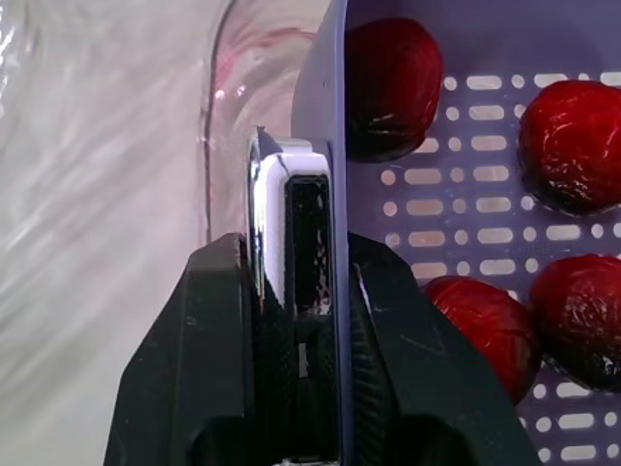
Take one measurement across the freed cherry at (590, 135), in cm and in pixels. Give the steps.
Actual size ~ 3.0 cm
Edge pixels: (572, 211), (603, 85)
Size in pixels = sqrt((603 - 572)**2 + (211 - 85)**2) = 130 px
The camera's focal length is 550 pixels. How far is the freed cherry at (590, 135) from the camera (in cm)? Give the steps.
Distance from the camera = focal length * actual size / size in pixels = 550 * 3.0 / 130 = 12.7 cm
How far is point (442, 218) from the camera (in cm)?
13.6
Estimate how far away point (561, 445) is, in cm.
13.3
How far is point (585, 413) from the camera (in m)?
0.134
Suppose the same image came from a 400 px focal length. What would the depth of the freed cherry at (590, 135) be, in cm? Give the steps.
Distance from the camera = focal length * actual size / size in pixels = 400 * 3.0 / 130 = 9.2 cm
